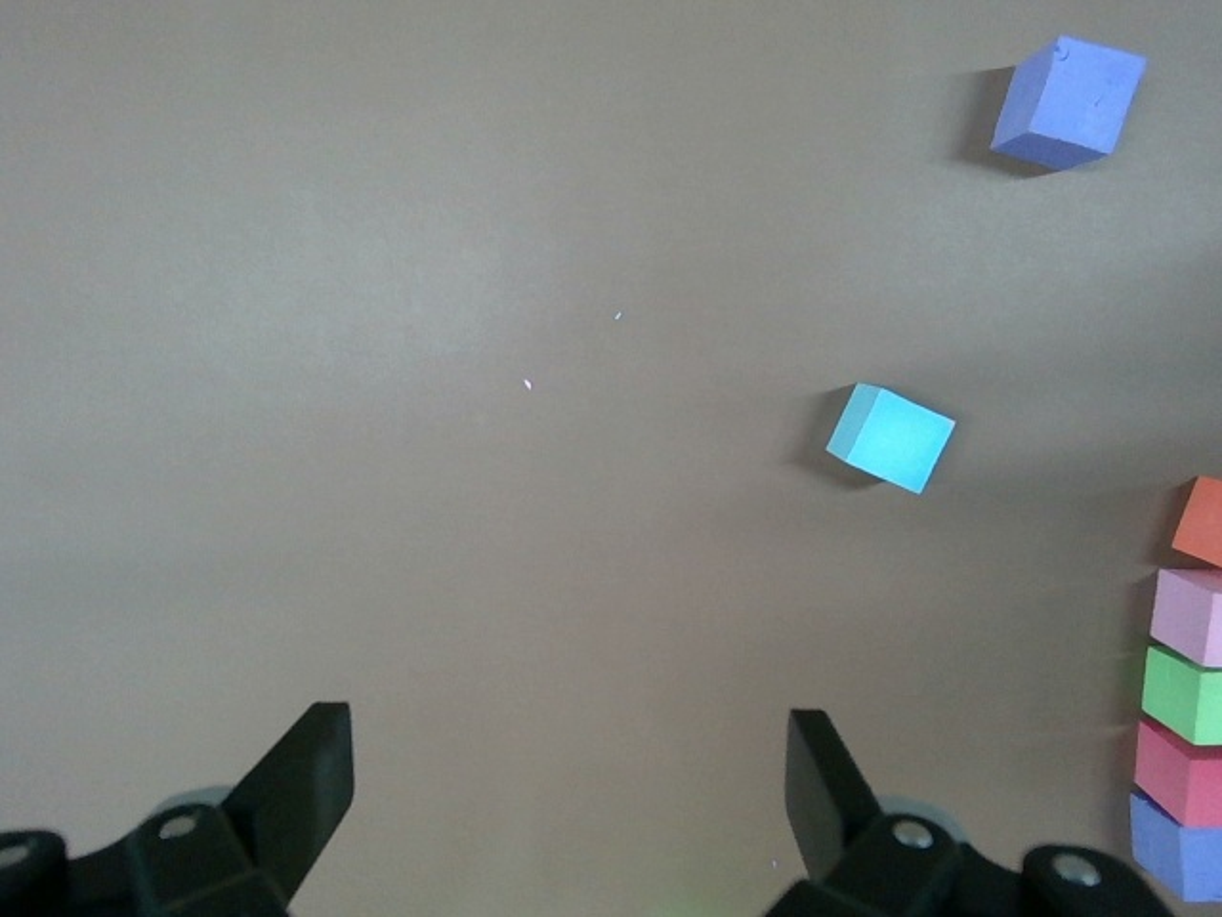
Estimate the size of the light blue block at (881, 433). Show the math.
Actual size ≈ 8.0 cm
Endpoints: (840, 414), (938, 460)
Size in pixels = √((938 − 840)² + (460 − 414)²) = 108 px
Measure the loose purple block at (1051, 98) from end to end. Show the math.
Actual size ≈ 8.0 cm
Endpoints: (1011, 85), (1123, 122)
Size in pixels = √((1123 − 1011)² + (122 − 85)²) = 118 px
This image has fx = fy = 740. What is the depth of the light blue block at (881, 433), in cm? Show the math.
Depth = focal length × actual size / size in pixels = 740 × 8.0 / 108 = 54.8 cm
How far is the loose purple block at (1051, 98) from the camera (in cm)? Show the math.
Depth = focal length × actual size / size in pixels = 740 × 8.0 / 118 = 50.2 cm
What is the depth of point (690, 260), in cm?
57.2
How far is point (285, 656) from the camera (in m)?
0.639
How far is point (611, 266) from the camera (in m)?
0.574
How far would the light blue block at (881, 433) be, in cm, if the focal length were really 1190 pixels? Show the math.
Depth = focal length × actual size / size in pixels = 1190 × 8.0 / 108 = 88.1 cm
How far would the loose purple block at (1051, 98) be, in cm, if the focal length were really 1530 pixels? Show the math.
Depth = focal length × actual size / size in pixels = 1530 × 8.0 / 118 = 103.7 cm
